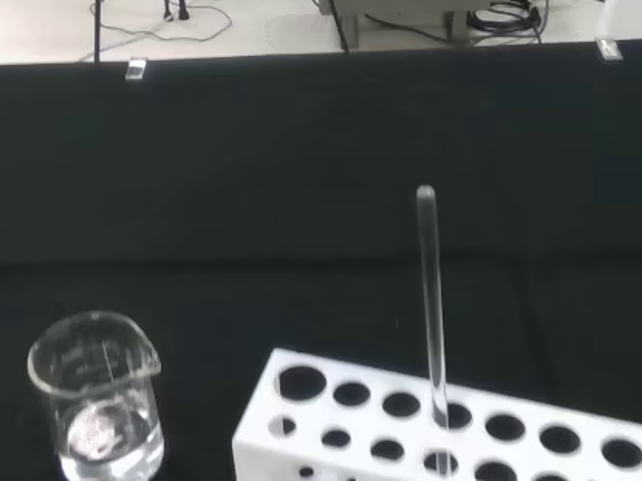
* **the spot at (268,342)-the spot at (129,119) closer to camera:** the spot at (268,342)
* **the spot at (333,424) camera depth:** 51.8 cm
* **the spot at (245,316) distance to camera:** 71.0 cm
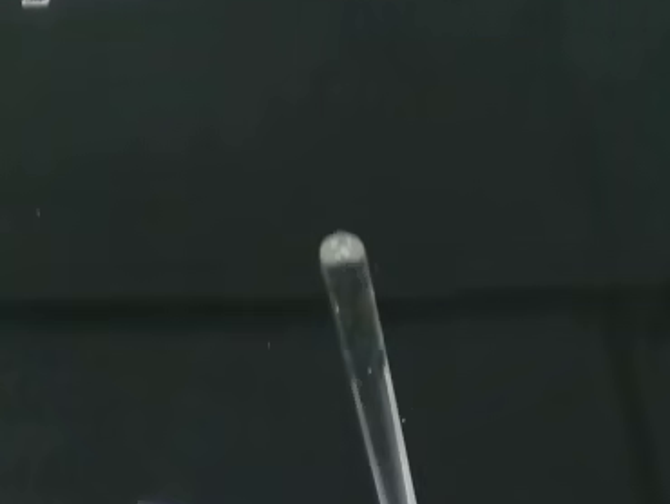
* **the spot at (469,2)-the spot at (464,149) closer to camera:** the spot at (464,149)
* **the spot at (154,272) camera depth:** 55.8 cm
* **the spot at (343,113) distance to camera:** 65.2 cm
